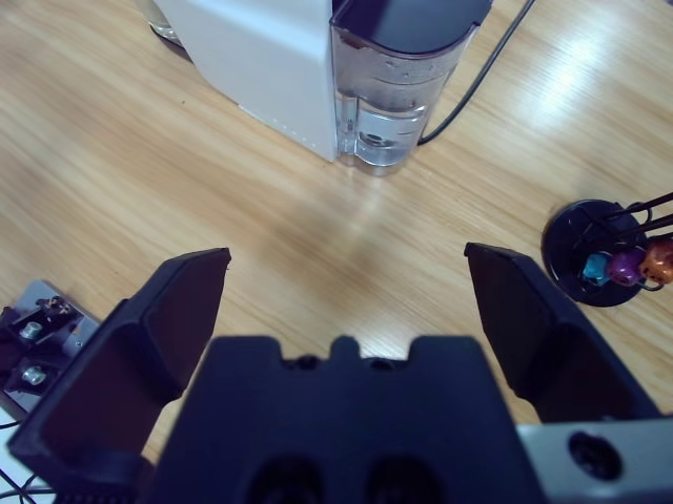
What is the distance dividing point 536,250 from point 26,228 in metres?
0.546

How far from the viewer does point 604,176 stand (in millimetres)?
332

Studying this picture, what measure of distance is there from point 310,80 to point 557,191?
10.97 inches

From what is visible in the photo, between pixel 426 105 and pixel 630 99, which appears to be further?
pixel 630 99

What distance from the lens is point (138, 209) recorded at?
13.08 inches

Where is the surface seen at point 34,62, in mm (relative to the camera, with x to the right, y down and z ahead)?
(-380, -250, 359)

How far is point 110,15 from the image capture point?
1.202 ft

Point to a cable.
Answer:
(480, 75)

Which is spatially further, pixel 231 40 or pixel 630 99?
pixel 630 99

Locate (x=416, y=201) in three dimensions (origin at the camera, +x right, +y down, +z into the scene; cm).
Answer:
(7.7, -6.9, 33.2)

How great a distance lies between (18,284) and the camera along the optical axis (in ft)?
1.057

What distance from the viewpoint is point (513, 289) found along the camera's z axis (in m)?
0.089

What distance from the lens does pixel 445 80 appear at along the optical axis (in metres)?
0.208

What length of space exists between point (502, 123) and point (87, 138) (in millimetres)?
461

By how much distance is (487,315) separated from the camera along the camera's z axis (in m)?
0.104

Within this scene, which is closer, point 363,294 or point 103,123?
point 363,294

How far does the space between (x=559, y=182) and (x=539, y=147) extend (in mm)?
43

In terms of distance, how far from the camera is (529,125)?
34.1 centimetres
